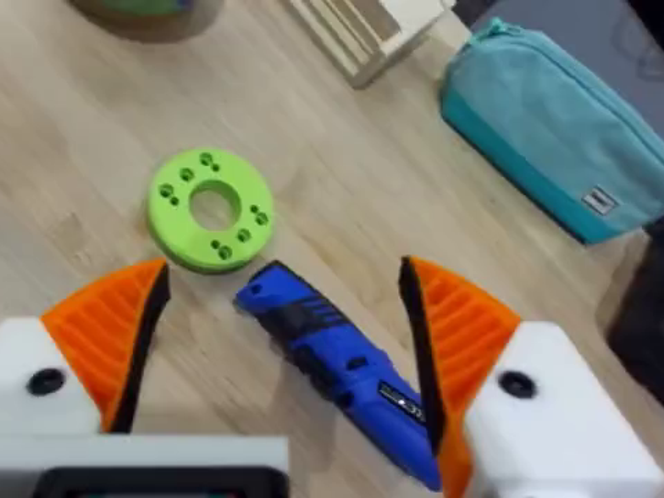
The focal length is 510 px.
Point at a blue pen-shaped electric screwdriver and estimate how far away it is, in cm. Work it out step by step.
Position in the image: (338, 363)
Edge pixels: (329, 400), (379, 348)
Span in pixels = √((379 − 329)² + (400 − 348)²) = 72 px
Real span ≈ 4.9 cm
Distance = focal length × real span / span in pixels = 510 × 4.9 / 72 = 34.7 cm
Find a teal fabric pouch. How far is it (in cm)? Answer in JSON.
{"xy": [572, 127], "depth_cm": 43.7}
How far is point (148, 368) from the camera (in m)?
0.328
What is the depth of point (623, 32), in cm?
116.5
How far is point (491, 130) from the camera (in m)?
0.462
